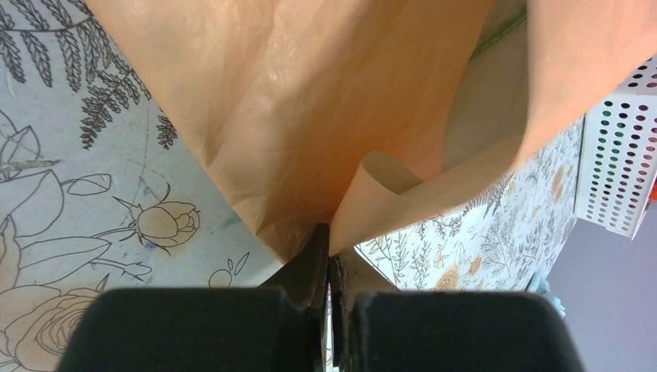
What's the depth to the spot at pixel [274, 279]?
(1) 13 mm
(2) 24 mm
(3) 45 mm
(4) 86 mm
Answer: (4) 86 mm
If you measured straight from the spot at pixel [528, 300] to the spot at pixel [230, 113] with a ruler, what would you get?
(1) 53 mm
(2) 97 mm
Answer: (2) 97 mm
How far into the scene is the spot at pixel [640, 80], counting from the camera?
(1) 181 mm
(2) 749 mm
(3) 369 mm
Answer: (3) 369 mm
What's the camera's distance to the spot at pixel [230, 113]?
(1) 69 mm
(2) 107 mm
(3) 44 mm
Answer: (2) 107 mm
Which of the spot at pixel [365, 191] and the spot at pixel [225, 309] is at the greater distance from the camera?
(1) the spot at pixel [365, 191]
(2) the spot at pixel [225, 309]
Answer: (1) the spot at pixel [365, 191]
